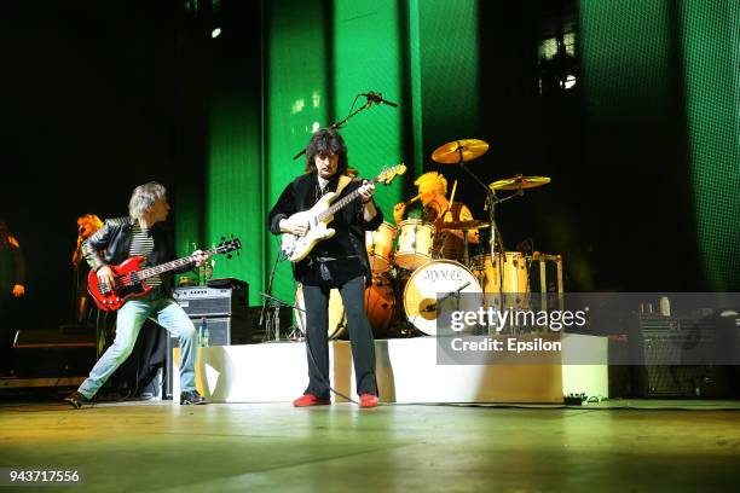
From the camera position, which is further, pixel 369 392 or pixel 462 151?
pixel 462 151

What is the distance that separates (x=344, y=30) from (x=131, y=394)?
4.54m

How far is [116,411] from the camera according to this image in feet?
15.2

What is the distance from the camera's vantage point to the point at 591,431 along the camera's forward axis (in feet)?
8.72

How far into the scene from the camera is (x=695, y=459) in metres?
1.91

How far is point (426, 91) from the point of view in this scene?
303 inches

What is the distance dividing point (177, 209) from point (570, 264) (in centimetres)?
482

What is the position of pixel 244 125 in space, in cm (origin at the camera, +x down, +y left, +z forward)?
(-147, 152, 887)

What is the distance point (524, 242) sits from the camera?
6527 mm

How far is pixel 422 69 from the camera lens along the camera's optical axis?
7742 mm

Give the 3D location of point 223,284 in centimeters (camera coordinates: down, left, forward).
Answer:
(30, 117, 583)

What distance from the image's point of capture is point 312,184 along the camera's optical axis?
454cm

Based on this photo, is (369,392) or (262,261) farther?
(262,261)

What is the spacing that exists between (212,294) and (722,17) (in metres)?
4.87

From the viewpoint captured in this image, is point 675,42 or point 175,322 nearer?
point 175,322

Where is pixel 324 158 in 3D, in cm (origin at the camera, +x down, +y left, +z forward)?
(-53, 27, 441)

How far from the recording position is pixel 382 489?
1531 millimetres

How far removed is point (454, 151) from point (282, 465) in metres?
4.63

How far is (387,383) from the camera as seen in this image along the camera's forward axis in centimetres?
484

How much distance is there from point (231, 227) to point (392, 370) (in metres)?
4.47

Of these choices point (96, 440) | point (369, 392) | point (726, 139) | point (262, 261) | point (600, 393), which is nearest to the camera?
point (96, 440)

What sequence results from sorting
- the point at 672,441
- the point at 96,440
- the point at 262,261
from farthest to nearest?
the point at 262,261, the point at 96,440, the point at 672,441

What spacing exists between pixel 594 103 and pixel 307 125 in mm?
3185
